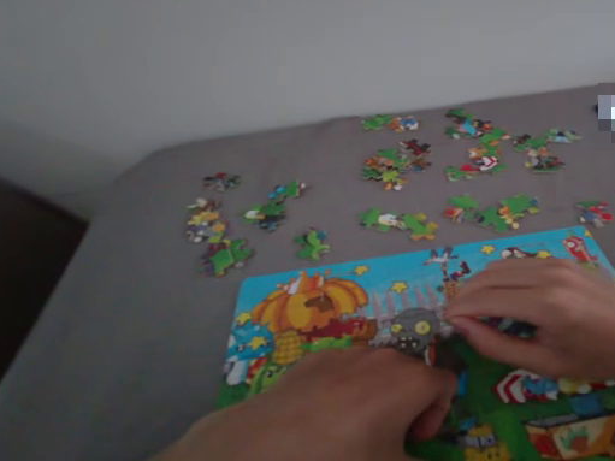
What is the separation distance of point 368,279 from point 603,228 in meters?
0.208

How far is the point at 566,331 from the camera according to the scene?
0.178 meters

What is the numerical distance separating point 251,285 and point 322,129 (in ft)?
0.805

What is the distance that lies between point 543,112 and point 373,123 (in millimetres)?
205

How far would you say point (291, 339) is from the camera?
12.57 inches

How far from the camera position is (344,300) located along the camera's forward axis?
323 mm

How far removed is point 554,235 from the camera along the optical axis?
291 mm

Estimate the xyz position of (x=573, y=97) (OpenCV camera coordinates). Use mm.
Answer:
(312, -209, 372)

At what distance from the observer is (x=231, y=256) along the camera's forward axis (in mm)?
388

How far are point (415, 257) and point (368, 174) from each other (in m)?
0.131

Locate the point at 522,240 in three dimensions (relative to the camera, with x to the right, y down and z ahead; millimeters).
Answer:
(179, 16, 301)

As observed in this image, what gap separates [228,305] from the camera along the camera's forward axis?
35.7 cm

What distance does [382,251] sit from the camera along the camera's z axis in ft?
1.119

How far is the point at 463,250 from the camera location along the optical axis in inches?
12.34

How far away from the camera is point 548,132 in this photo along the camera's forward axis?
356 millimetres

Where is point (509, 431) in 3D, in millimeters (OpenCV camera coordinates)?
(119, 159, 235)

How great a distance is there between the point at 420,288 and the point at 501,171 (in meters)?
0.173
